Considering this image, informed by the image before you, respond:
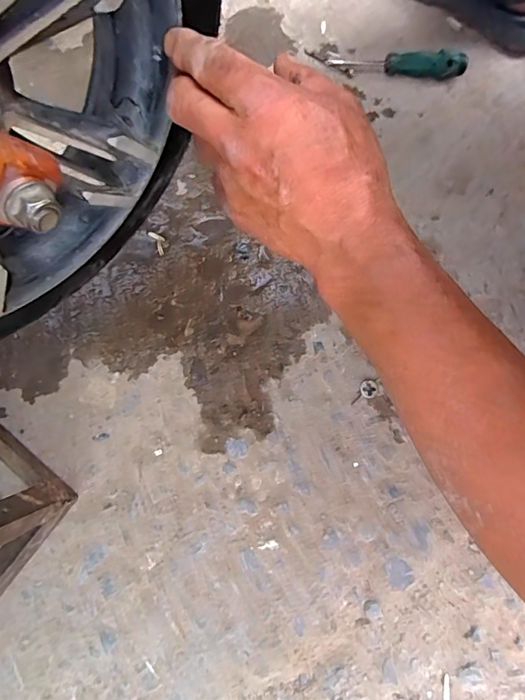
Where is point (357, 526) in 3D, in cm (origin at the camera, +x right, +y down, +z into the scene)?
(9.4, 17.5, 42.6)

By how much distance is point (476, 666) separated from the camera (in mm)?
402

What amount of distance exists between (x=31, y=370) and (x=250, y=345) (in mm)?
237

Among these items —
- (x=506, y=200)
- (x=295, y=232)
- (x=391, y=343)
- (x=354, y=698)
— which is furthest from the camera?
(x=506, y=200)

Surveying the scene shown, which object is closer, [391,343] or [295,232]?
[391,343]

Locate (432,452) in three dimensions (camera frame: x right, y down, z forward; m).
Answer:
(0.075, 0.045, 0.190)

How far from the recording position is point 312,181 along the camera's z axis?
0.709 feet

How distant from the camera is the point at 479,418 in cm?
17.3

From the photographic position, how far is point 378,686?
15.73 inches

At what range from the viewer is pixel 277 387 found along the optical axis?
0.454 meters

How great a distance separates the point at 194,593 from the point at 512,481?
34.9 cm

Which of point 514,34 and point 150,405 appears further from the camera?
point 514,34

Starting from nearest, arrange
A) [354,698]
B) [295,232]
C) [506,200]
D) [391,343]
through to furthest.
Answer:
[391,343] → [295,232] → [354,698] → [506,200]

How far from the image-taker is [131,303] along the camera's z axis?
0.474 m

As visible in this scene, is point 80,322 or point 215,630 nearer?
point 215,630

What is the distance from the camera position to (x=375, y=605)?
0.413m

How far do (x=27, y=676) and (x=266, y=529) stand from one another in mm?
260

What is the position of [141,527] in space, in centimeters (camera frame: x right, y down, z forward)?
(-12.1, 17.7, 43.0)

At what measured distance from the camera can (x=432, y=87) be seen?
1.756 ft

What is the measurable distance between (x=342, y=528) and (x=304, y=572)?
5.5 cm

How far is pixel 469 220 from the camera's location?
0.493 metres

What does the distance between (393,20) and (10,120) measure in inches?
21.31

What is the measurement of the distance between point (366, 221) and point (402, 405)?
3.61 inches
